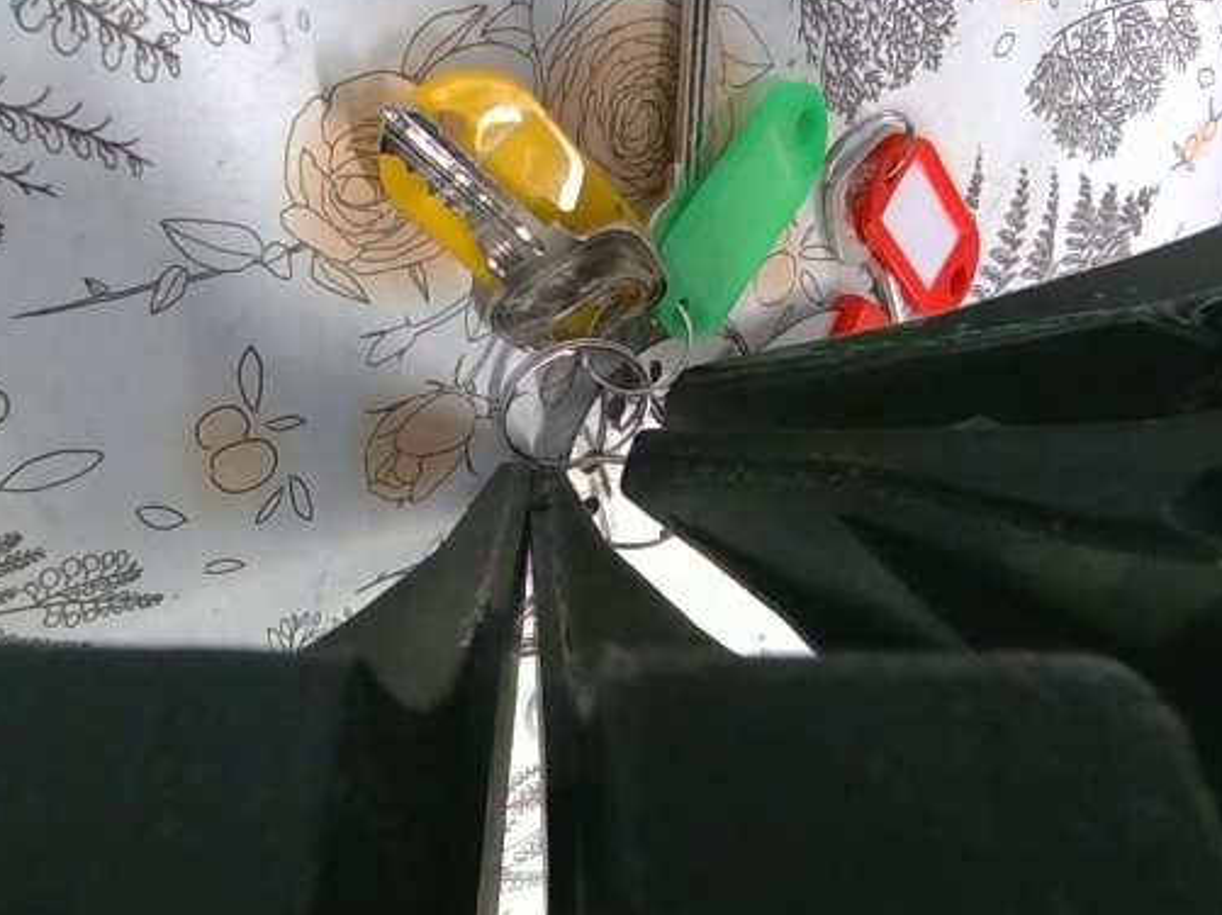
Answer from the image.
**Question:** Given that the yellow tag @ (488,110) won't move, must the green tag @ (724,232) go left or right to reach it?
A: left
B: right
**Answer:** A

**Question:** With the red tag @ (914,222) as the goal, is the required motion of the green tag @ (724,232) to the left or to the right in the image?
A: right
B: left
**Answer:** A

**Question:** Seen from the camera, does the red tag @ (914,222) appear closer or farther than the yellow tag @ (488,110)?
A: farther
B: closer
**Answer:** A

